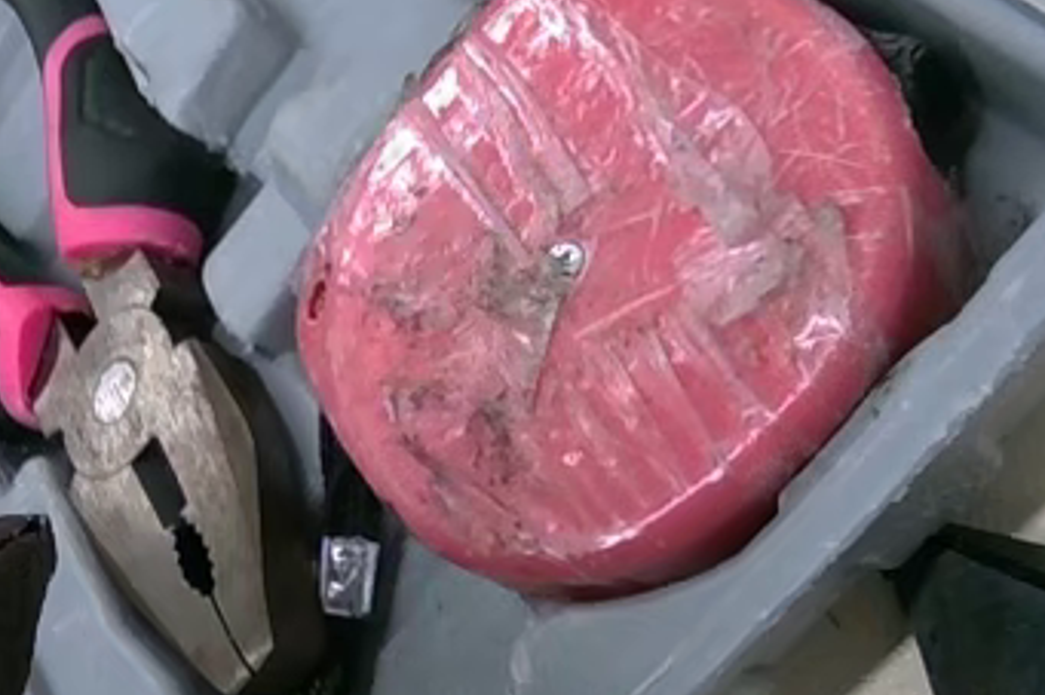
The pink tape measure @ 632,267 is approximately 53 mm in width.
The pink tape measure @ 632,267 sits 95 mm from the camera.
